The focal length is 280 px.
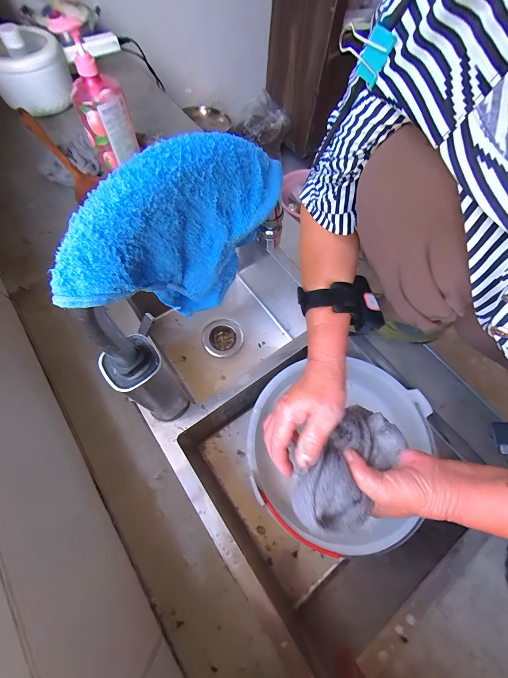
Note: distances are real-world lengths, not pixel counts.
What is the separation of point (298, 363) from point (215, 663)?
1.346 feet

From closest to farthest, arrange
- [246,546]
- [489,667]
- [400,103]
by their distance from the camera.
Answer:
[400,103] → [489,667] → [246,546]

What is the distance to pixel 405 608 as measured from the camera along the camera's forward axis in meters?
0.376

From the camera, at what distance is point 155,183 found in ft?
0.471

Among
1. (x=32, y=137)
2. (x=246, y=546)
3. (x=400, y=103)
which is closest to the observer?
(x=400, y=103)

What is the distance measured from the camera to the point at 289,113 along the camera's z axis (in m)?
1.503

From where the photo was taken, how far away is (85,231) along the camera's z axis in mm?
144

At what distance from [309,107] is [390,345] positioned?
1504 mm

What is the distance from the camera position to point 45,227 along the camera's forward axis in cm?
54.6

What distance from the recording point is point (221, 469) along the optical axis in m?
0.611

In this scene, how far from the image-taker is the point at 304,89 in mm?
1388

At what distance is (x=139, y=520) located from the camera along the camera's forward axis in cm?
39.8

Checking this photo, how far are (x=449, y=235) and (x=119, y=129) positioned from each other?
2.201ft

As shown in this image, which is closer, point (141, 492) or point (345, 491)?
point (345, 491)

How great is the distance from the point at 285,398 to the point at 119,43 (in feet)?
3.560

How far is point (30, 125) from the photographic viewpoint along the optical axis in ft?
2.032

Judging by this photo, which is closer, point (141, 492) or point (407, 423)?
point (141, 492)

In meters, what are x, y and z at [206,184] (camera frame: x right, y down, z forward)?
(-0.028, -0.091, 0.164)

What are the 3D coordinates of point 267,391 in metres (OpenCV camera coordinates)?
(0.022, 0.091, 0.476)

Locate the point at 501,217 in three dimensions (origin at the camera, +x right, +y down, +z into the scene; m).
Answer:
(0.126, -0.062, 0.147)

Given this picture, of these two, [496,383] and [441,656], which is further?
[496,383]

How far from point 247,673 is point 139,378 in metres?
0.394

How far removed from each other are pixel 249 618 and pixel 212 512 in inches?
5.16
